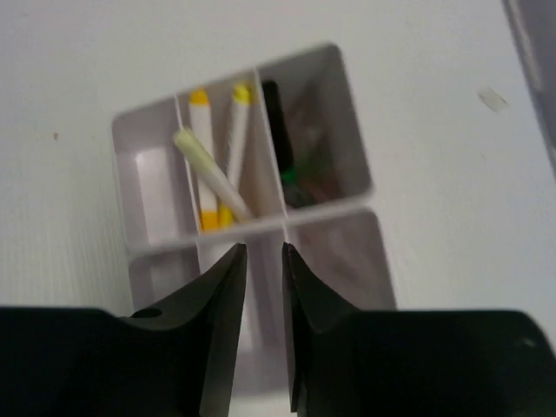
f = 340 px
My fingers vs the organizer @ 140,152: how far apart, left to right (centimetres)? No need to be exact.
11 cm to the left to line up with the organizer @ 140,152.

After going 8 cm forward, am I still short of the organizer @ 140,152?
yes

